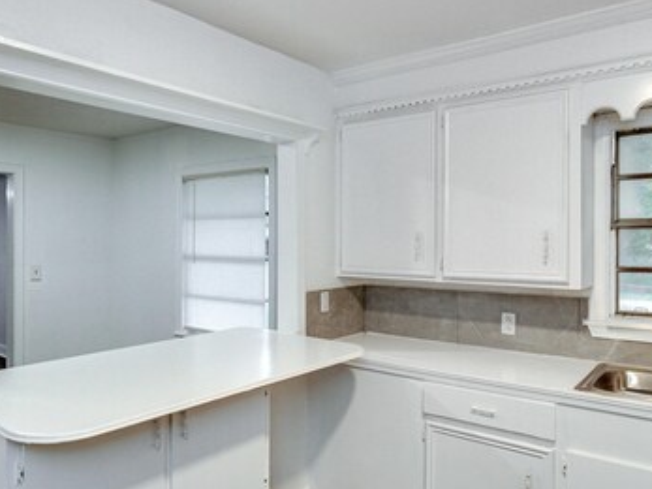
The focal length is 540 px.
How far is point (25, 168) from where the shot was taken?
14.5 feet

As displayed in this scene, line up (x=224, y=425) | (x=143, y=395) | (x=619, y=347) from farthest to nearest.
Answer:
1. (x=619, y=347)
2. (x=224, y=425)
3. (x=143, y=395)

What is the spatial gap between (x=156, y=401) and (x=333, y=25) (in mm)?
1819

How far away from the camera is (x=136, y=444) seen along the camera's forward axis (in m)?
1.75

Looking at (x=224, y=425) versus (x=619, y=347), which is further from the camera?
(x=619, y=347)

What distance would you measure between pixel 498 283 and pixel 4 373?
220cm

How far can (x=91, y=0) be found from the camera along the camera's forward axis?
6.56 ft

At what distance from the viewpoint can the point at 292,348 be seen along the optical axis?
2638mm

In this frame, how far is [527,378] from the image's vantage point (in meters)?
2.43

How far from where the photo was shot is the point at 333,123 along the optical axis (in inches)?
130

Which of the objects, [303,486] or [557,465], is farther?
[303,486]

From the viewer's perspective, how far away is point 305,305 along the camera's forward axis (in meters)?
3.08

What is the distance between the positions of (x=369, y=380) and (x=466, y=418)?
53 cm

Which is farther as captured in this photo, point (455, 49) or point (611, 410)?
point (455, 49)

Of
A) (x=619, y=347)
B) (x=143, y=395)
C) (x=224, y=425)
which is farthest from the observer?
(x=619, y=347)

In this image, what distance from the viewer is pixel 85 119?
4.12m

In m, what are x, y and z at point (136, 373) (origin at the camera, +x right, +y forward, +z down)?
(-0.74, 2.06, 0.50)

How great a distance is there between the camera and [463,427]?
8.23ft

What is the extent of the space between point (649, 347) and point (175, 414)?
2149mm

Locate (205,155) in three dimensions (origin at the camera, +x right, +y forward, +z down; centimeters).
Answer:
(-95, 417, -69)

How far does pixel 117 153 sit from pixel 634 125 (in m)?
4.13

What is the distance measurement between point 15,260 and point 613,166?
4338 millimetres

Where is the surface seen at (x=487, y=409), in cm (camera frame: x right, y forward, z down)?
(70, 243, 72)
